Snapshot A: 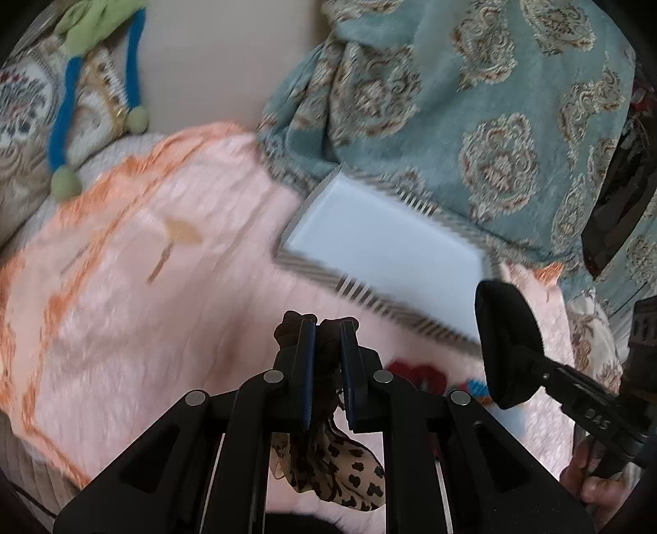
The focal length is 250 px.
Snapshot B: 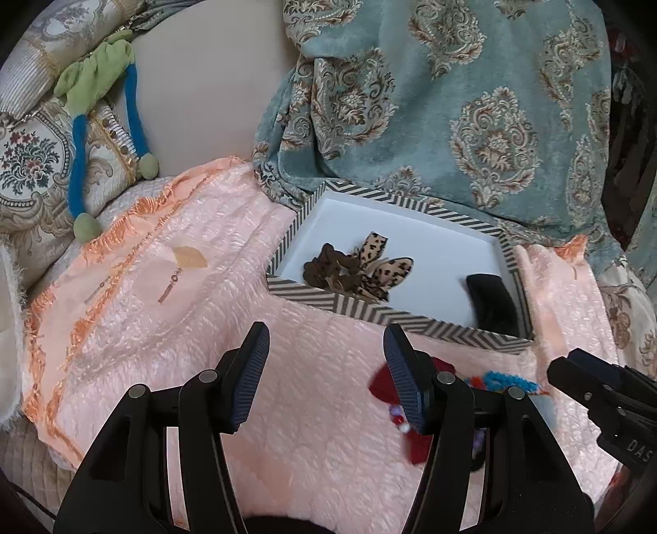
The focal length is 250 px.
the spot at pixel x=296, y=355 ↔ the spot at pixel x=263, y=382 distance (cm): 4
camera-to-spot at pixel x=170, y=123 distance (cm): 49
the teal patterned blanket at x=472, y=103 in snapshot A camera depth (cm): 35
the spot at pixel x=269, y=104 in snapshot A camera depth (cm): 36
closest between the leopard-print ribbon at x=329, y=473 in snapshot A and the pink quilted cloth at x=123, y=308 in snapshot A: leopard-print ribbon
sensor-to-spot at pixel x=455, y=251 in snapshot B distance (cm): 36
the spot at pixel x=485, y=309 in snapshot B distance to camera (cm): 26
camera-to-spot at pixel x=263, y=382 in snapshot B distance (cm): 21
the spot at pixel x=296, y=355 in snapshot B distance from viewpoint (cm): 23
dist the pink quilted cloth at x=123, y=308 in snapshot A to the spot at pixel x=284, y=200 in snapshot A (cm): 26
